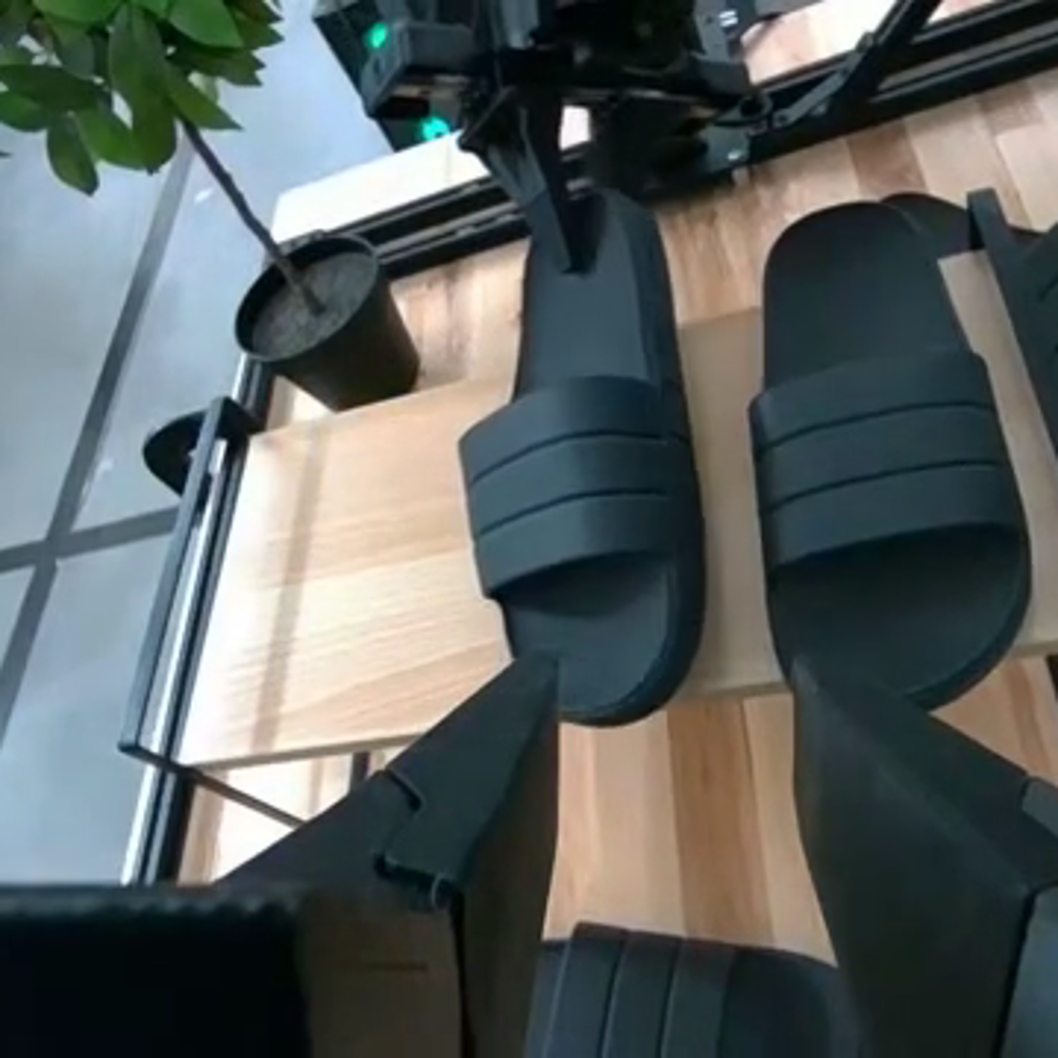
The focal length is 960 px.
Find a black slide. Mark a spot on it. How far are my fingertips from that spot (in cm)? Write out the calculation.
Where the fingertips would meet: at (690, 704), depth ≈ 11.0 cm
Black slide: at (580, 454), depth ≈ 34.8 cm
Ahead = object depth − fingertip depth = 34.8 − 11.0 = 23.8 cm
Right of the fingertips ≈ -1.8 cm
Down from the fingertips ≈ -4.9 cm
Distance = √(ahead² + right² + down²) = √(23.8² + (-1.8)² + (-4.9)²) = 24.4 cm
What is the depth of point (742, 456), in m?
0.417
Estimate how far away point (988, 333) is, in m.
0.387
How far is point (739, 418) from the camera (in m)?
0.429
